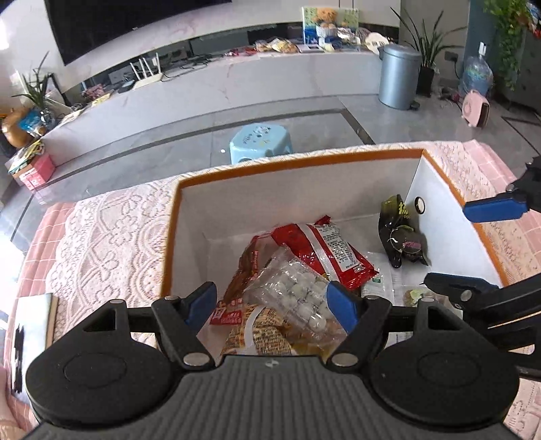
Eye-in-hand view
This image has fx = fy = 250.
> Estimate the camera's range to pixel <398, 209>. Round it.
I'd estimate 11 inches.
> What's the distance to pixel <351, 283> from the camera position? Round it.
Depth: 10 inches.
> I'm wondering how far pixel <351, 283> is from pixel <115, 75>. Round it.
Estimated: 74 inches.
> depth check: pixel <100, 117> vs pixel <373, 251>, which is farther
I'd go with pixel <100, 117>.
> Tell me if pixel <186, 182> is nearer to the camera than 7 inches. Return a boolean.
False
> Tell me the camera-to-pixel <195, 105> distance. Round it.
Somewhere near 54 inches.
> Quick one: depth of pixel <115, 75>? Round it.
Estimated at 50 inches.
